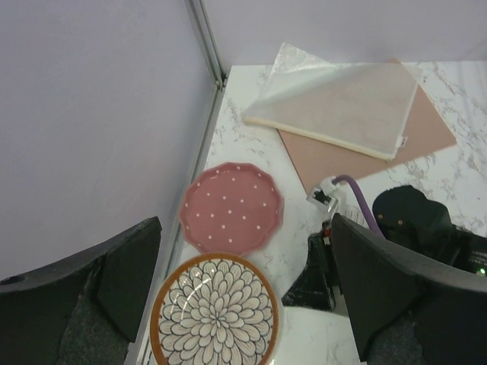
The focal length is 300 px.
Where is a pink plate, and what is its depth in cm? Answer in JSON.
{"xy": [232, 207], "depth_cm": 57.1}
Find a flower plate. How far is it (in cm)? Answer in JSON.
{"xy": [217, 312], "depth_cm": 48.9}
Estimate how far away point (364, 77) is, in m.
0.658
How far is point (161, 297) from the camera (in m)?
0.491
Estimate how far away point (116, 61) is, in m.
0.424
